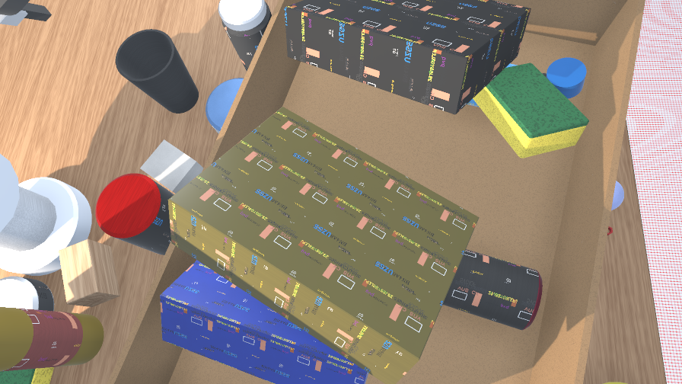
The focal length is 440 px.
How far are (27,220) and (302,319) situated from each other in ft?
1.254

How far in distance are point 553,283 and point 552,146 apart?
155mm

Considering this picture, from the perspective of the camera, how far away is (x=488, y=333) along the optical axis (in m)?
0.498

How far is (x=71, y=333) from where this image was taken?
488 mm

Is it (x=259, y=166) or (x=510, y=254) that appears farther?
(x=510, y=254)

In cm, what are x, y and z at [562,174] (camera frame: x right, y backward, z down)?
(27.6, -54.8, -2.2)

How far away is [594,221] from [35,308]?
0.633 m

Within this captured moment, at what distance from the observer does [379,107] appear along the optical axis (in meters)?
0.603

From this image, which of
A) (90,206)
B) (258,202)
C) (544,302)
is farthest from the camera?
(90,206)

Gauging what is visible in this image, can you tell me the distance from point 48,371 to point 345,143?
17.79 inches

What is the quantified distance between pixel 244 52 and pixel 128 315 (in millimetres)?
360

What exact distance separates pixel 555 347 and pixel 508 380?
7.6 cm

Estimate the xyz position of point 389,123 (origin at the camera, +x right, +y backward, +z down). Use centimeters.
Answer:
(6.5, -59.4, -9.3)

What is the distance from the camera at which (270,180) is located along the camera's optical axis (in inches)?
14.91

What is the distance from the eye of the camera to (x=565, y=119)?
44.1 centimetres

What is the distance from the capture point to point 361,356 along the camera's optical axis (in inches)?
13.48

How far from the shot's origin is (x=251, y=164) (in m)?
0.385

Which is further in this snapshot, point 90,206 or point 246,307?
point 90,206

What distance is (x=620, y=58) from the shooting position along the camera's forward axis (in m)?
0.485

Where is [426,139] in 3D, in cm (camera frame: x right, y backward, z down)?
(11.3, -58.1, -7.0)

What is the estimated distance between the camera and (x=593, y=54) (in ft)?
1.954

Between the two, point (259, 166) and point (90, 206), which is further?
point (90, 206)

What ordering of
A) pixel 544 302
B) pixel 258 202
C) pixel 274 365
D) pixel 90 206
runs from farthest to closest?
1. pixel 90 206
2. pixel 544 302
3. pixel 274 365
4. pixel 258 202
